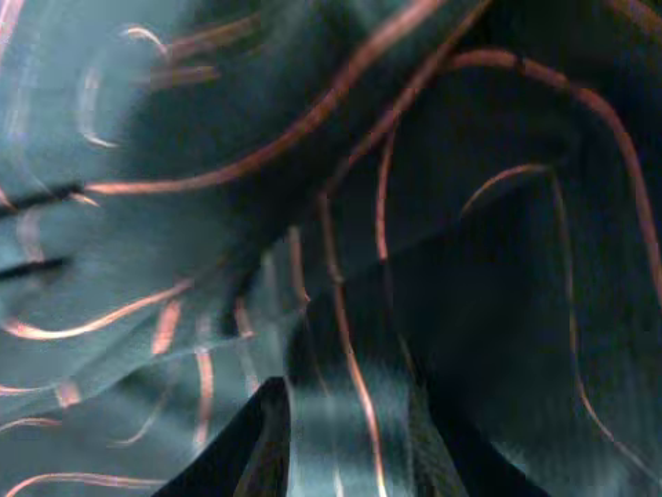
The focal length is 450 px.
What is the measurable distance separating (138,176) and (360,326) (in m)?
0.058

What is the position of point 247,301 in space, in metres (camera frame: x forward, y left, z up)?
(0.102, 0.019, -0.012)

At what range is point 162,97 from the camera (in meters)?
0.094

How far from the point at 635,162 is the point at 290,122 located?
6.2 cm

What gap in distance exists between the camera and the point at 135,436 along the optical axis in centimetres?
11.9

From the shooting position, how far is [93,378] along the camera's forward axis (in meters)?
0.118

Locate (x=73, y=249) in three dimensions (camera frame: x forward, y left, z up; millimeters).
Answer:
(110, 62, 0)

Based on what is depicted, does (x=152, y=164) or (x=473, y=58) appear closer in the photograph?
(x=473, y=58)

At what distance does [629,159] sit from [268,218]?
0.068 m

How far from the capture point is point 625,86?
0.071 metres

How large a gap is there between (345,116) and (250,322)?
50 millimetres

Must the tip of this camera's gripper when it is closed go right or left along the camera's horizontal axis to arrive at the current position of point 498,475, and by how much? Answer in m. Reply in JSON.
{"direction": "right", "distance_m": 0.020}

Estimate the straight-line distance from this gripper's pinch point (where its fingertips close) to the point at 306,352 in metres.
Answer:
0.015

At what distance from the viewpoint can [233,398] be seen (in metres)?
0.107

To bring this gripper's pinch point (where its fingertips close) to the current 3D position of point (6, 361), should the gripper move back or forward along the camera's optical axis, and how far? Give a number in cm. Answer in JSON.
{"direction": "forward", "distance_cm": 2.9}

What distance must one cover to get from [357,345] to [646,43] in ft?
0.242

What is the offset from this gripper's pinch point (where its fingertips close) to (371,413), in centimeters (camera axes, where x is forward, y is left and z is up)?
(0.2, -0.6, -0.1)

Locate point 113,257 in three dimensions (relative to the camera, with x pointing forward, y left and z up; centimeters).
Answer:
(10.6, 5.1, -0.2)

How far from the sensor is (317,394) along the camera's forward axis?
99 mm

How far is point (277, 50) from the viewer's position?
8.6 centimetres

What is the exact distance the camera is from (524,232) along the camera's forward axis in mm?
82

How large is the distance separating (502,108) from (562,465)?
71mm

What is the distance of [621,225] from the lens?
0.077 metres
